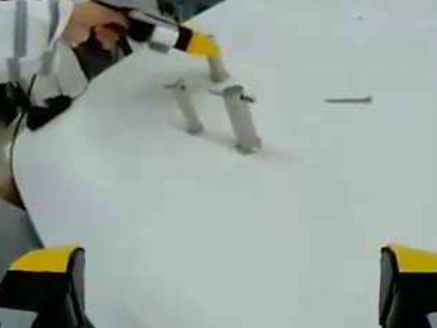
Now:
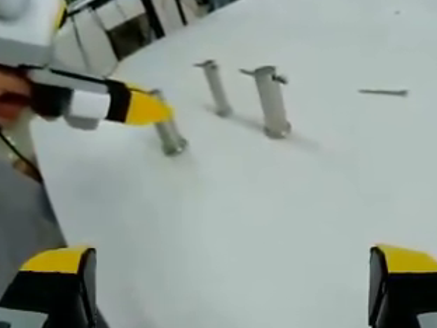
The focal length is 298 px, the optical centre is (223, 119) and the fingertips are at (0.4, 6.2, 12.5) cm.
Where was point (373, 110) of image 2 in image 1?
[343, 119]
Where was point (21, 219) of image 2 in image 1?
[7, 243]
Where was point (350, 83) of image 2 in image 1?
[318, 92]
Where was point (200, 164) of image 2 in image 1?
[176, 182]
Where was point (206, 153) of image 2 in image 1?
[180, 171]
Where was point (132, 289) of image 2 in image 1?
[122, 300]
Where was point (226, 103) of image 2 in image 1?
[196, 121]
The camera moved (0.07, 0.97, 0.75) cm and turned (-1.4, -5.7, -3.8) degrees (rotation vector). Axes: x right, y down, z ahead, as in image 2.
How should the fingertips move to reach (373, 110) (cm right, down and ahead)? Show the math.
Match in image 1: (343, 119)
Lens distortion: large, but it mostly cancels out here
Without the rotation = (343, 119) rotated by (1.4, 5.7, 3.8) degrees = (379, 121)
Shift in y = 121 - 110 = 11 px
Pixels from centre = 121 - 119 = 2 px
Depth = (focal length * move down - pixels from centre * move ahead) / shift = (298 * 0.97 - 2 * 0.75) / 11 = (289.06 - 1.5) / 11 = 287.56 / 11 = 26.1 cm
Right of the camera: about 14.4 cm
Down from the camera: about -0.9 cm
Offset = (right, down, depth) - fingertips = (14.4, -0.9, 26.1) - (0.4, 6.2, 12.5) = (14.0, -7.1, 13.6) cm
Is that point where the fingertips would close? no
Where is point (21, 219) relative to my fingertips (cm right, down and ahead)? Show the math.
Match in image 1: (7, 243)
Lens distortion: too large to triangulate
Estimated depth: about 24.3 cm
Right of the camera: about -20.9 cm
Down from the camera: about 10.3 cm
Offset = (right, down, depth) - fingertips = (-20.9, 10.3, 24.3) - (0.4, 6.2, 12.5) = (-21.3, 4.1, 11.8) cm
Is that point where the fingertips would close? no
